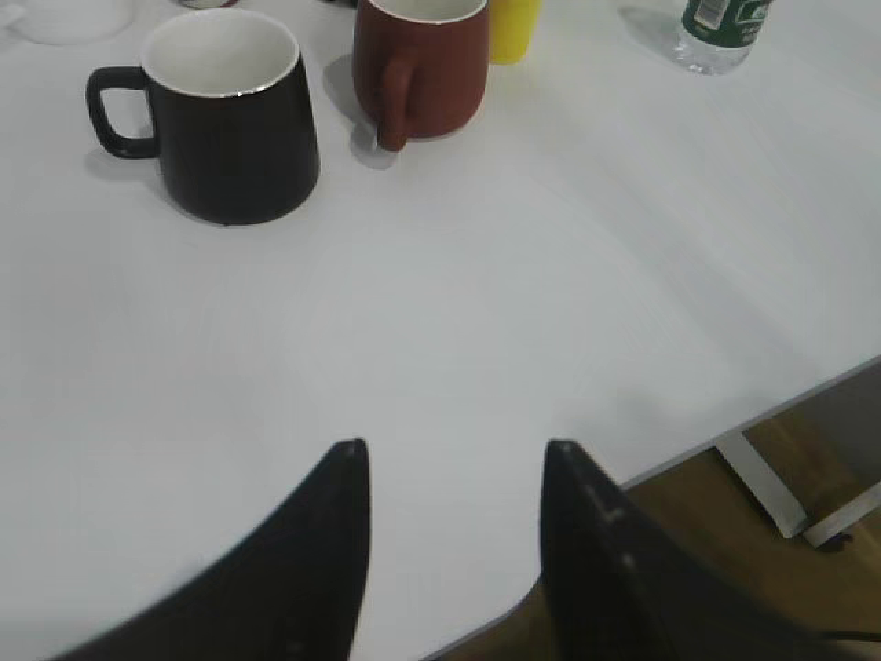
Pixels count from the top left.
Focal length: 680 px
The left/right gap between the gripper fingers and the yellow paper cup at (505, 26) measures 4 centimeters right.
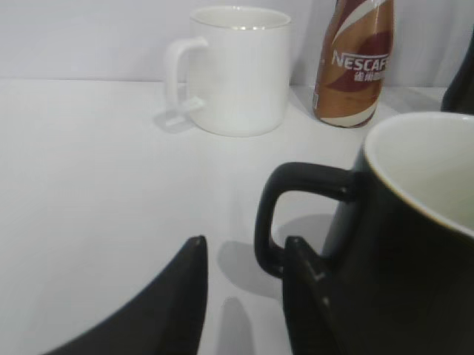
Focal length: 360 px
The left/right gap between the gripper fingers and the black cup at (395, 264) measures 4 centimeters right.
